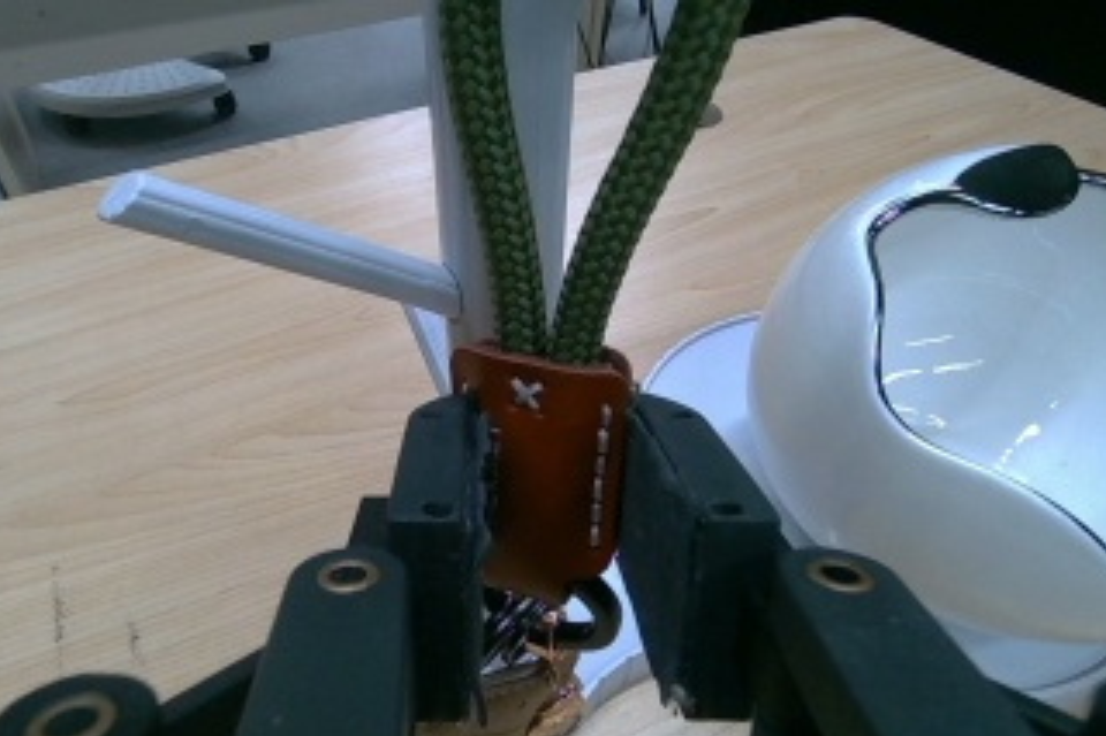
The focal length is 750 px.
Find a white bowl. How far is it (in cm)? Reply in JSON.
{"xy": [979, 364], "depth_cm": 24.3}
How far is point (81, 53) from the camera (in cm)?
124.4
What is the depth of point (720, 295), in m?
0.345
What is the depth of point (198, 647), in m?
0.226
